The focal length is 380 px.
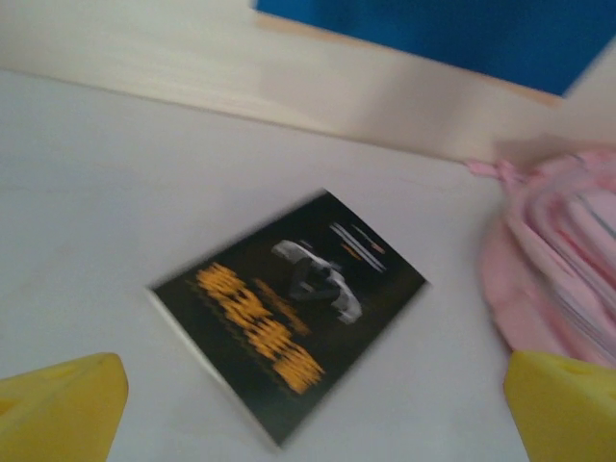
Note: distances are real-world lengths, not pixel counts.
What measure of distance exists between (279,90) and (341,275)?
24.3cm

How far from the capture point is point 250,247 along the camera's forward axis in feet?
1.086

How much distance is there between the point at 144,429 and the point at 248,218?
0.196 meters

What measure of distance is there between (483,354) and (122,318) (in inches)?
12.22

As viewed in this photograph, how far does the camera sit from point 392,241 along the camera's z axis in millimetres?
407

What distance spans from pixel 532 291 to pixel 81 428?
37.1cm

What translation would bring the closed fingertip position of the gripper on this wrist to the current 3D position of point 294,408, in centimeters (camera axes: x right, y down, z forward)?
(-1.1, 8.6, 16.2)

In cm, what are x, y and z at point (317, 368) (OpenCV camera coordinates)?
(0.6, 10.2, 27.9)

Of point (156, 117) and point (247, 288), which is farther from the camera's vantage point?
point (156, 117)

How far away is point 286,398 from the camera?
0.258m

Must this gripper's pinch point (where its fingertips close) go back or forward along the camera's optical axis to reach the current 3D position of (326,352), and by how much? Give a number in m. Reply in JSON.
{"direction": "forward", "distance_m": 0.196}

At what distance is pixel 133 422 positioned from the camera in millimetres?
236

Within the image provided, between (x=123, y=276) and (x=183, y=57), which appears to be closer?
(x=123, y=276)

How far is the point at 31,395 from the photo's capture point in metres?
0.071

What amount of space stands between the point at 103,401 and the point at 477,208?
0.491m

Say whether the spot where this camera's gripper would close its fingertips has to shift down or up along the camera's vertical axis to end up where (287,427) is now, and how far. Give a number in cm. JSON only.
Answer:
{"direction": "down", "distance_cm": 9.5}

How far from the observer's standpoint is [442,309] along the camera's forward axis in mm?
367

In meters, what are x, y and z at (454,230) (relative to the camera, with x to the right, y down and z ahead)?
(0.174, 0.000, 0.449)

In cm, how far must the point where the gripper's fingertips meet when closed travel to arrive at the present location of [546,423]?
5.1

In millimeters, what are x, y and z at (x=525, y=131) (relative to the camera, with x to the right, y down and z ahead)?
(307, -140, 532)

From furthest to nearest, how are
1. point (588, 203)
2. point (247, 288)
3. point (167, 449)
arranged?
point (588, 203) → point (247, 288) → point (167, 449)

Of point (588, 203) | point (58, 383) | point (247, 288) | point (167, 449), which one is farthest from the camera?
point (588, 203)

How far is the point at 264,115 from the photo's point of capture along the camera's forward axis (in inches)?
18.66

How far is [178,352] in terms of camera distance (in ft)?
0.890

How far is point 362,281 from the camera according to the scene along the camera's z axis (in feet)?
1.136

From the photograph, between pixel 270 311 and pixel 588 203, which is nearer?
pixel 270 311

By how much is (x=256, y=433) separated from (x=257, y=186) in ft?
0.773
